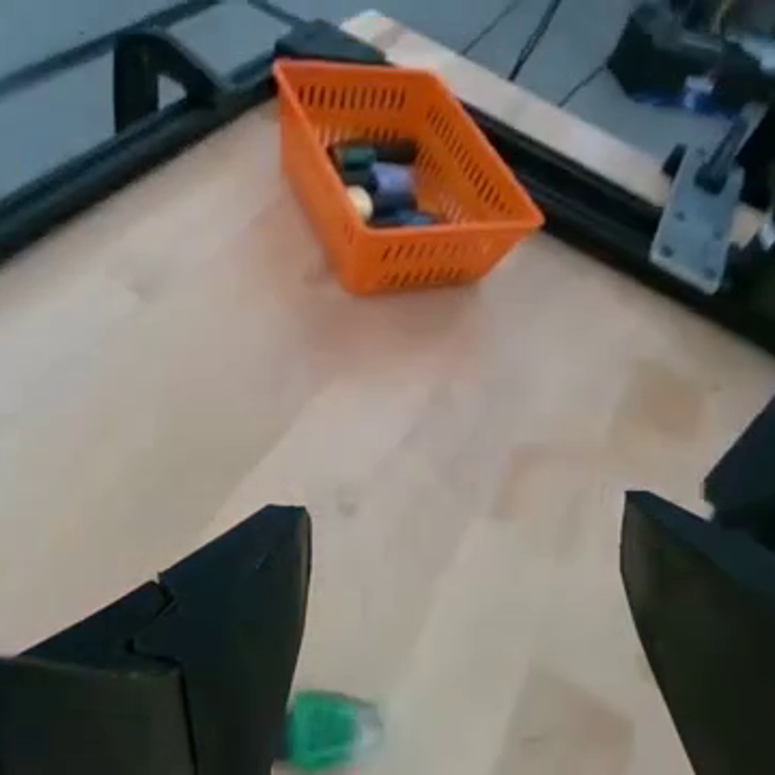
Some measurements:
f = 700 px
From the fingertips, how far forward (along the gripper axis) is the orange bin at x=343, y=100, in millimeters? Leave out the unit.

377

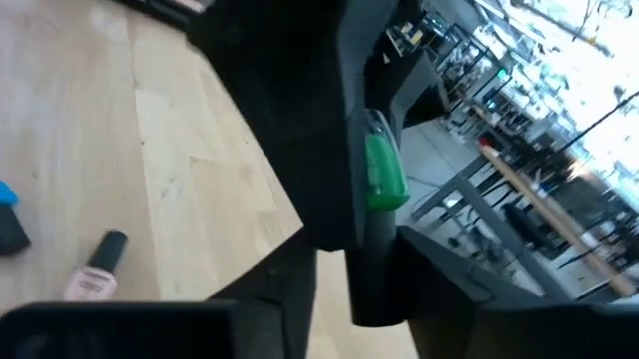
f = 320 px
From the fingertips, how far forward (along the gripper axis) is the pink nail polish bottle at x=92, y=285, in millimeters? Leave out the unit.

60

